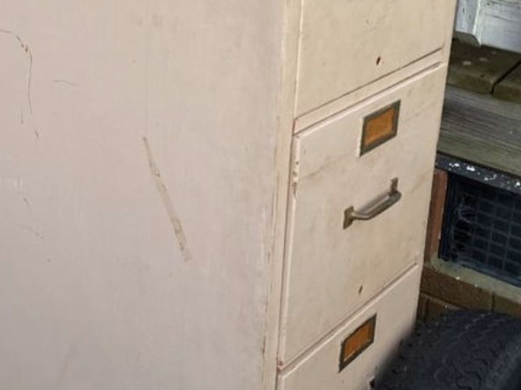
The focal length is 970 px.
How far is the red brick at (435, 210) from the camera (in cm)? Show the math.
Opposite edges: (441, 170), (429, 262)
Physical size ~ 23.5 cm
Size in pixels = sqrt((441 - 429)**2 + (262 - 170)**2) = 93 px
Depth = focal length * physical size / size in pixels = 970 * 23.5 / 93 = 245.1 cm
